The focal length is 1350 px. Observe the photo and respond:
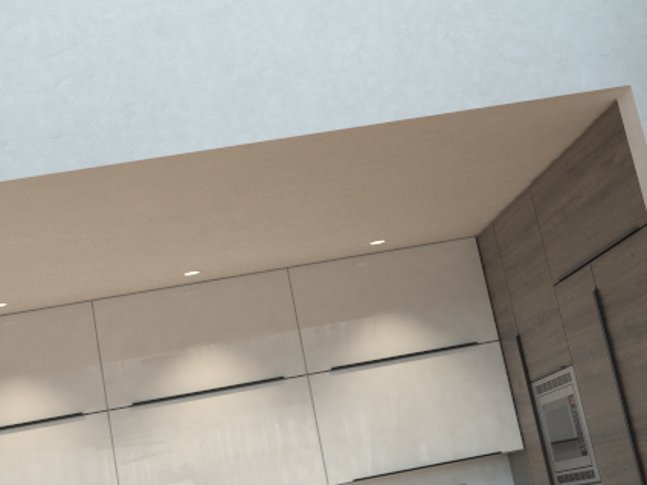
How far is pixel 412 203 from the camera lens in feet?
17.0

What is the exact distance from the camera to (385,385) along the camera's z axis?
233 inches

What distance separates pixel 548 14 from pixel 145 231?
5.26 ft

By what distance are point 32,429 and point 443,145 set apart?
234 centimetres

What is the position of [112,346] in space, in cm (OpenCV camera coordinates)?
(-90, 44, 581)

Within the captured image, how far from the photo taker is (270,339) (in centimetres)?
590

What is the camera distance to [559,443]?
6.58 meters

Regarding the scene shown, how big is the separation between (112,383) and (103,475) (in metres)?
0.38

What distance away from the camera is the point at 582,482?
5240 mm

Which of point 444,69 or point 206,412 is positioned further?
point 206,412

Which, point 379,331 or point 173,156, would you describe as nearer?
point 173,156

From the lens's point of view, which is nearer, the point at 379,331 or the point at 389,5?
the point at 389,5

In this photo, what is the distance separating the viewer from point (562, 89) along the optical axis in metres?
4.06

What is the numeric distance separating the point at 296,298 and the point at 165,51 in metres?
2.19

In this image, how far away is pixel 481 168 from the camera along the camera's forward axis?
481 cm

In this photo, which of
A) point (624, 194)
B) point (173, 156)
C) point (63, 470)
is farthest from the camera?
point (63, 470)

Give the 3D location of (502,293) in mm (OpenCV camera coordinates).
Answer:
(766, 214, 5852)

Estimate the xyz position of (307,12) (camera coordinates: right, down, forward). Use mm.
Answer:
(-48, -689, 4019)

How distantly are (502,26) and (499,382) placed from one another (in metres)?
2.28

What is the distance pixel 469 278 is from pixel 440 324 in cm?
25

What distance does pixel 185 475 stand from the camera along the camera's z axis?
5.74m

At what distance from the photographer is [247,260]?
5.64 m

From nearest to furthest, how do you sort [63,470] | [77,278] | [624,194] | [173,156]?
[173,156]
[624,194]
[77,278]
[63,470]
